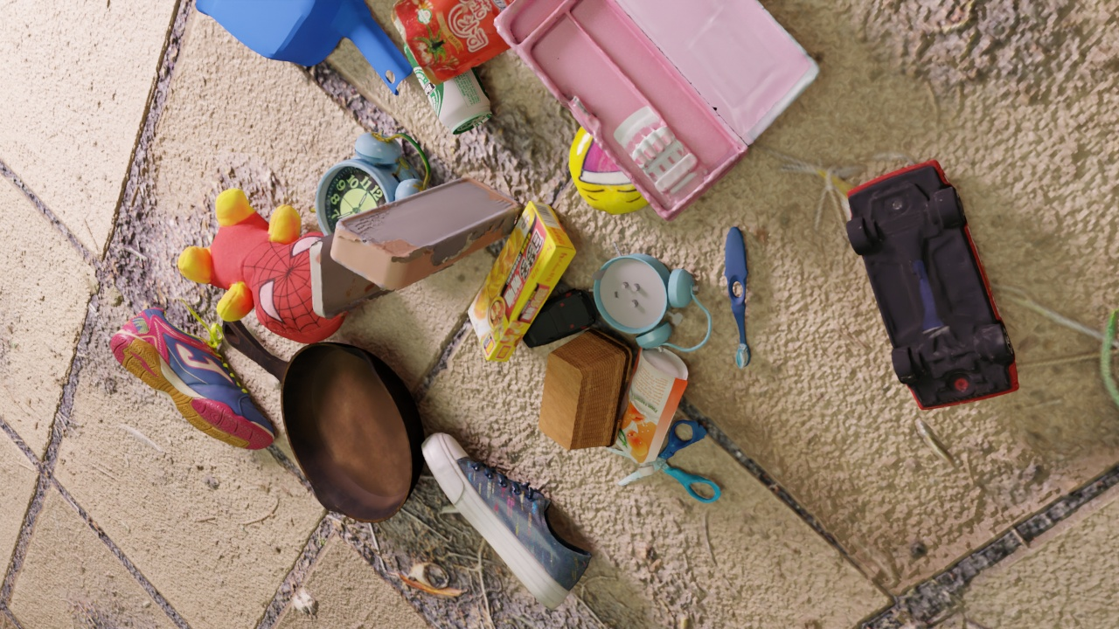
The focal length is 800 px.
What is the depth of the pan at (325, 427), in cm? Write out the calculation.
Edges: (238, 321), (352, 518)
Actual size ≈ 28.2 cm
Apparent size = √((352 − 238)² + (518 − 321)²) = 228 px
Distance from the camera = focal length × actual size / apparent size = 800 × 28.2 / 228 = 98.9 cm
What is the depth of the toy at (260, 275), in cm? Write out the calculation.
Edges: (177, 261), (344, 314)
Actual size ≈ 20.2 cm
Apparent size = √((344 − 177)² + (314 − 261)²) = 175 px
Distance from the camera = focal length × actual size / apparent size = 800 × 20.2 / 175 = 92.3 cm
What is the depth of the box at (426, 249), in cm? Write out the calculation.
Edges: (311, 292), (520, 205)
Actual size ≈ 20.8 cm
Apparent size = √((520 − 311)² + (292 − 205)²) = 226 px
Distance from the camera = focal length × actual size / apparent size = 800 × 20.8 / 226 = 73.6 cm
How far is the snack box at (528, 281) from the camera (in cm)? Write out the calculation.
Edges: (557, 216), (482, 353)
Actual size ≈ 15.5 cm
Apparent size = √((557 − 482)² + (353 − 216)²) = 156 px
Distance from the camera = focal length × actual size / apparent size = 800 × 15.5 / 156 = 79.5 cm
